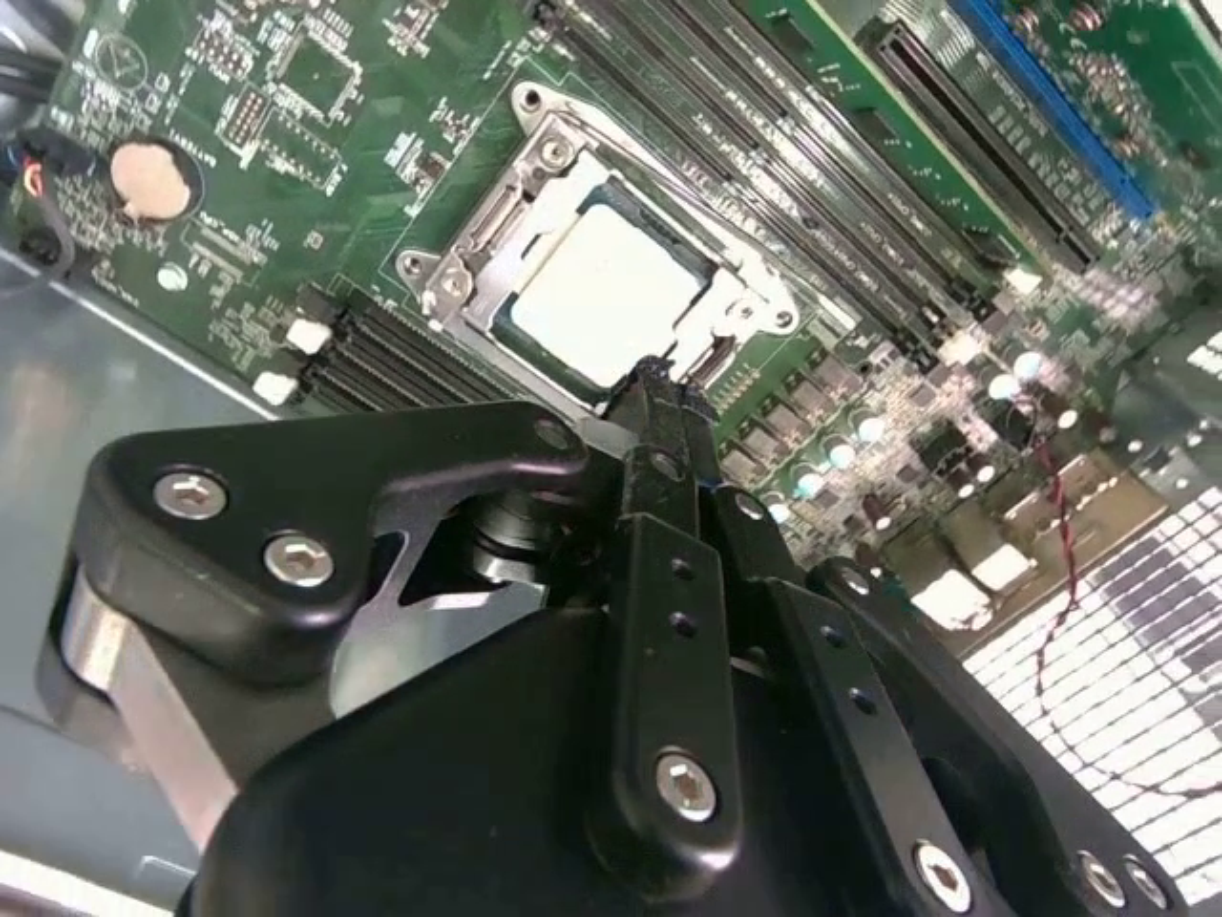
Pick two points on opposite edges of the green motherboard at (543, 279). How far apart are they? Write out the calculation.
Real span ~ 32.7 cm
Endpoints: (88, 279), (1207, 279)
Apparent span = 1207 - 88 = 1119 px
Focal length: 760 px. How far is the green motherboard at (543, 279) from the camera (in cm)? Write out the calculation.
Depth = focal length * real span / apparent span = 760 * 32.7 / 1119 = 22.2 cm
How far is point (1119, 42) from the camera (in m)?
0.146
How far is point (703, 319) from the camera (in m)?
0.218
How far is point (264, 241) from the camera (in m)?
0.212
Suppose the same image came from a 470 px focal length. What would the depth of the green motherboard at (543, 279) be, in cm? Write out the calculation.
Depth = focal length * real span / apparent span = 470 * 32.7 / 1119 = 13.7 cm
